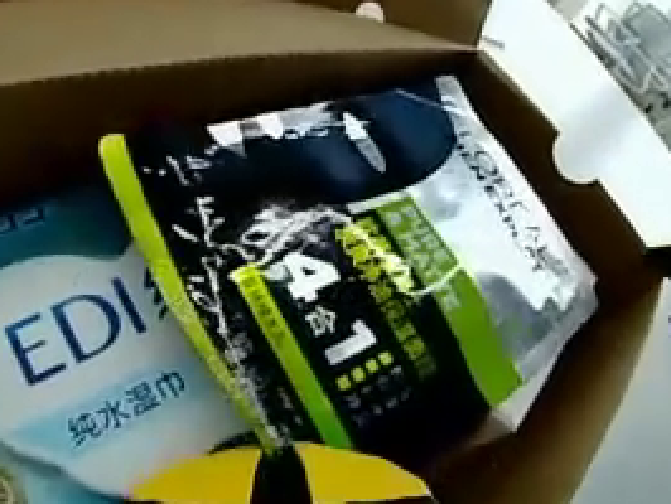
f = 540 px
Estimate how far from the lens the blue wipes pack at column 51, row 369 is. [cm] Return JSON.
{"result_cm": 11.8}
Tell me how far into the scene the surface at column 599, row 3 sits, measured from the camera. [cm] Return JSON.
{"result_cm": 416.9}
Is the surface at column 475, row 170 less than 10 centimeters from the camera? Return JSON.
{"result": false}
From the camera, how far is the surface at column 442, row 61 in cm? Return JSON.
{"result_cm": 23.6}
